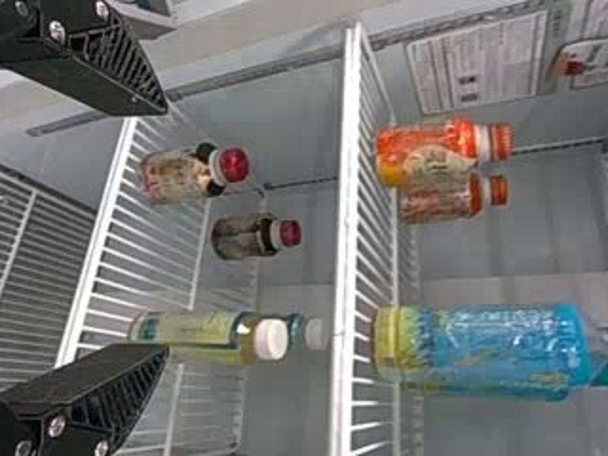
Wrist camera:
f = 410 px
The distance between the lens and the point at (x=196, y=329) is 43.6cm.
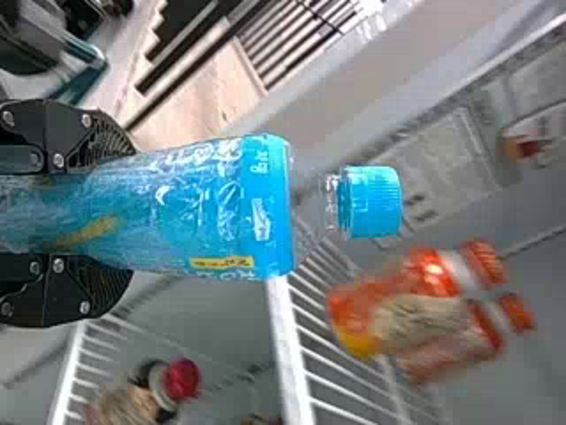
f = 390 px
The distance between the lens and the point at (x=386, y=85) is 32.6cm.
